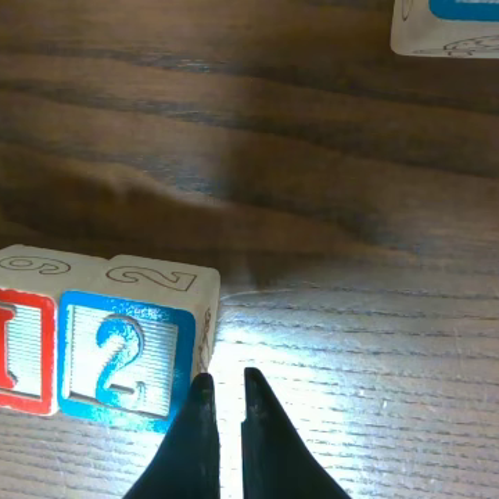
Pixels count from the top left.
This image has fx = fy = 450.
[INFO] the blue-edged block at 157,369 depth estimate (millimetres): 93
[INFO] the blue-edged block at 157,369 measured width (millimetres): 29
